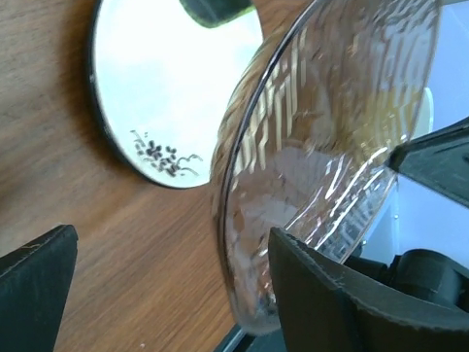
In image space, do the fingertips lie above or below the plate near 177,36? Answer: Below.
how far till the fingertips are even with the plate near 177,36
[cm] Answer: 14.7 centimeters.
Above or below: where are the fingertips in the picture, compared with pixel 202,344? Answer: Above.
